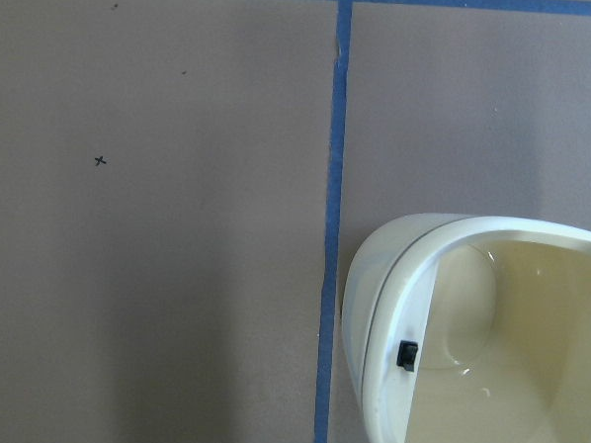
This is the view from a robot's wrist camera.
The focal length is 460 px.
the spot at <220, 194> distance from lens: 324 millimetres
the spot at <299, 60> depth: 319 millimetres
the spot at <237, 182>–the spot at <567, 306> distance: 221 millimetres
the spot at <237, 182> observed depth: 324 millimetres
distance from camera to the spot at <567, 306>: 265 millimetres
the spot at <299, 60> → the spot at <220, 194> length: 109 millimetres
